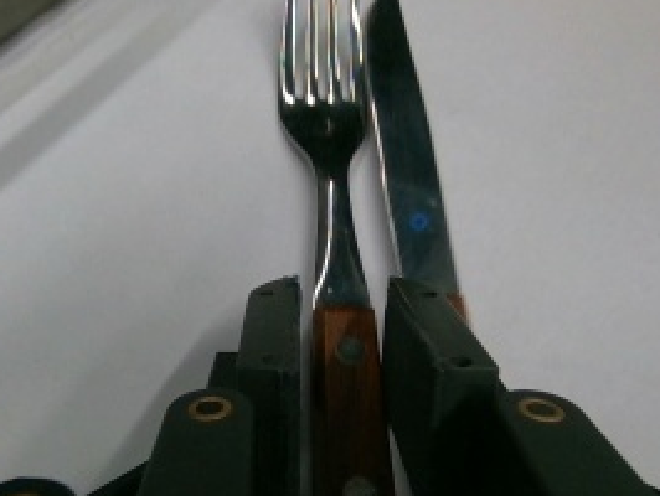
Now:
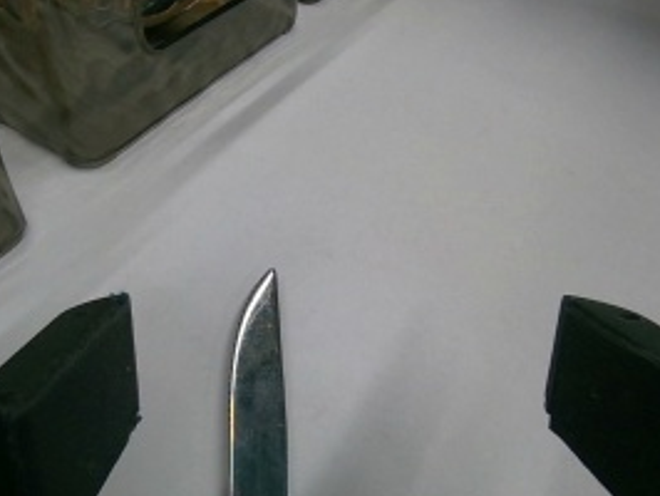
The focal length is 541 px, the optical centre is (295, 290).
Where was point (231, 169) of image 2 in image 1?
out of view
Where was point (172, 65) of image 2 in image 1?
out of view
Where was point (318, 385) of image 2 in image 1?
[453, 81]
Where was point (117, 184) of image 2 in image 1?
out of view
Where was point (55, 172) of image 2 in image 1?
out of view
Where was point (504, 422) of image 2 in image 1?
[640, 115]
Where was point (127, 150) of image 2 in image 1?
out of view
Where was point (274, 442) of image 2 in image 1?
[418, 124]
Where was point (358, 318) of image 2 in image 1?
[484, 26]
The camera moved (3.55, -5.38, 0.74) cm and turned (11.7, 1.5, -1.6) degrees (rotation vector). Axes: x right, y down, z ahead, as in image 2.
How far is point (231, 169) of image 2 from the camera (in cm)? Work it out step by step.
In image 1: out of view, so can't triangulate
Estimated depth ≈ 20.7 cm
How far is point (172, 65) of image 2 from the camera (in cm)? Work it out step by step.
In image 1: out of view, so can't triangulate
Estimated depth ≈ 20.5 cm
